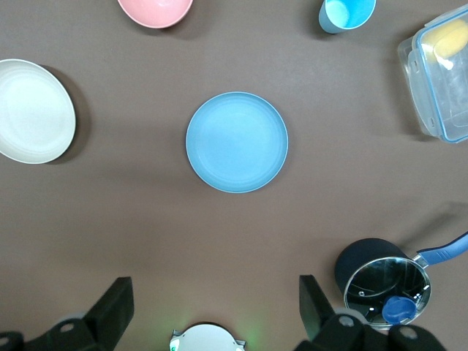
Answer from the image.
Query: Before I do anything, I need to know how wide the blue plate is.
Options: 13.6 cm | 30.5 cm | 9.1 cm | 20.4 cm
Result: 20.4 cm
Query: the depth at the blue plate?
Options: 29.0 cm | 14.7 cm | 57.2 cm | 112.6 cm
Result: 57.2 cm
